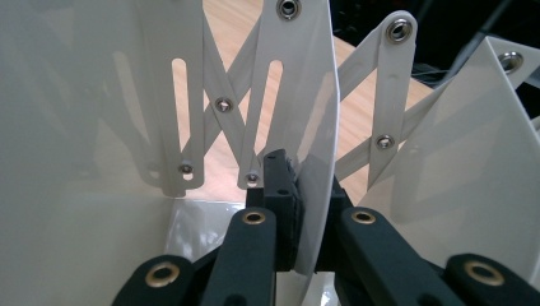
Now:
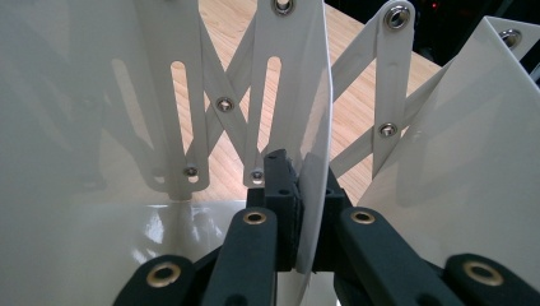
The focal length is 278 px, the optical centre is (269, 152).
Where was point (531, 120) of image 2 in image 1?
out of view
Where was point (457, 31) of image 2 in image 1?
hidden
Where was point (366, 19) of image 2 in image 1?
hidden
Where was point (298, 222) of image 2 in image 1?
on the gripper
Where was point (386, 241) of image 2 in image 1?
on the gripper
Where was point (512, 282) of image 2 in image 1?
on the gripper
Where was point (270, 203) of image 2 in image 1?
on the gripper
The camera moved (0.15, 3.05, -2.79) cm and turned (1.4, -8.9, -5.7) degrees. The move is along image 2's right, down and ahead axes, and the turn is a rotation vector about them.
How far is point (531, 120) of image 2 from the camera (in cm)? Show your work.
In image 1: out of view, so can't triangulate
Estimated depth ≈ 7.4 cm
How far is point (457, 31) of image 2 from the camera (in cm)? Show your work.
In image 1: hidden, so can't triangulate
Estimated depth ≈ 158.2 cm
